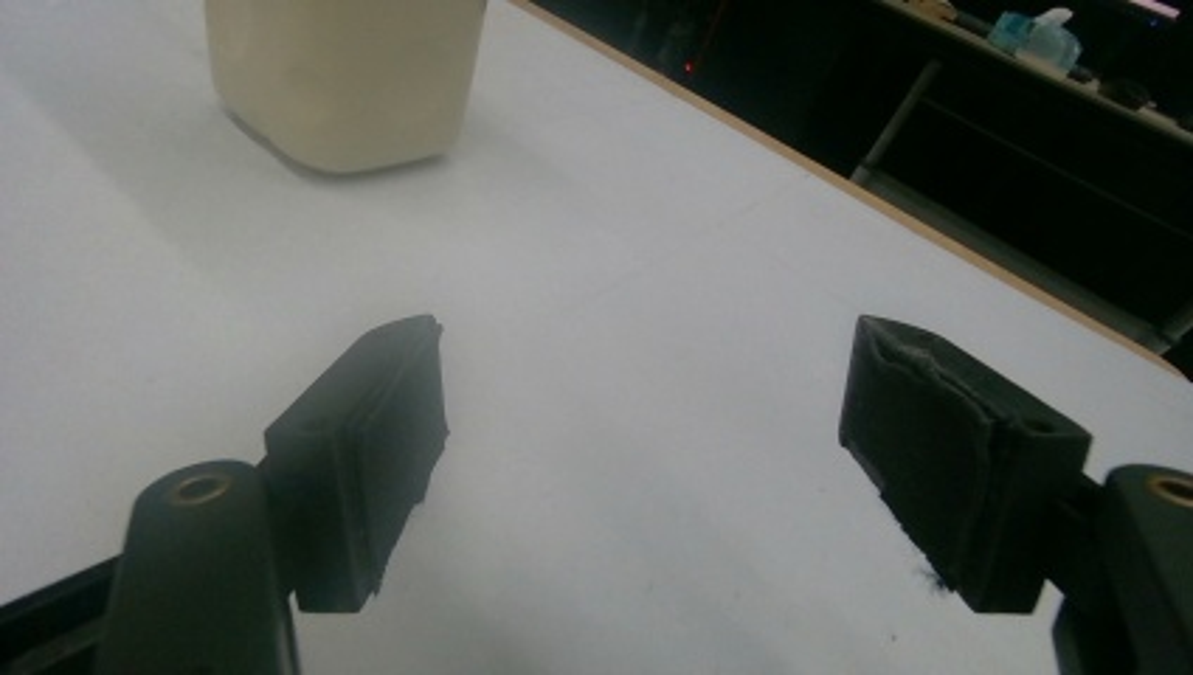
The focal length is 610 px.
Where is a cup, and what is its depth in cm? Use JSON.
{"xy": [347, 77], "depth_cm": 20.8}
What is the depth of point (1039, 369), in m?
0.312
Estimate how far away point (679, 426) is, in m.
0.195
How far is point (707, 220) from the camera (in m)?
0.316
